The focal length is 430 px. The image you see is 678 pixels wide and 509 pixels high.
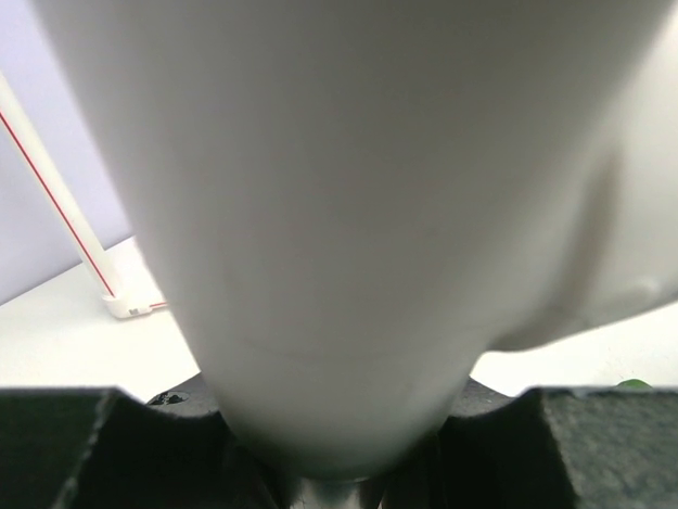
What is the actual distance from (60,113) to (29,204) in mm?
124

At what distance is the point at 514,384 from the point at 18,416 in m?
0.547

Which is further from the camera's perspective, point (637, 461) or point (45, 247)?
point (45, 247)

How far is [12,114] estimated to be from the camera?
40.0cm

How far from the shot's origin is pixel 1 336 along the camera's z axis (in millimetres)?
534

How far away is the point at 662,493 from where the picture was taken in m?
0.029

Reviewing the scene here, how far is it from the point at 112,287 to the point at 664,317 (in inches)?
29.66

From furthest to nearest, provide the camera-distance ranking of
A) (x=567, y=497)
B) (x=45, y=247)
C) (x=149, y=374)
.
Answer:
(x=45, y=247) > (x=149, y=374) > (x=567, y=497)

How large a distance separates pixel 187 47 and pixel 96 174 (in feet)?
2.104

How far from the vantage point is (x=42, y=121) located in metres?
0.495

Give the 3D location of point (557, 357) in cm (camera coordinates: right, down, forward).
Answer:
(27.7, 13.1, 53.3)

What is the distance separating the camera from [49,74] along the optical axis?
1.561ft

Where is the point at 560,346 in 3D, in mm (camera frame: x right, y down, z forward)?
(288, 120, 545)

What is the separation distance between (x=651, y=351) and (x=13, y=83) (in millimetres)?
827

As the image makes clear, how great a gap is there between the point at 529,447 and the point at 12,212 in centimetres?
65.1

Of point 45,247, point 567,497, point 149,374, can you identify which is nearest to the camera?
point 567,497

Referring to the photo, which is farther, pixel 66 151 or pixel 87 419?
pixel 66 151

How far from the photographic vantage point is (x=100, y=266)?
51.7 cm

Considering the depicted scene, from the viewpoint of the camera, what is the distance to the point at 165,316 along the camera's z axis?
56.1 centimetres

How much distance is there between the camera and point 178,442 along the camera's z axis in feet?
0.103

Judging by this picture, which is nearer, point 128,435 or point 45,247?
point 128,435

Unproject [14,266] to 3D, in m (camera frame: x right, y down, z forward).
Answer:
(-0.431, 0.016, 0.562)

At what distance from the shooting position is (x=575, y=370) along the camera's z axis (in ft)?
1.716
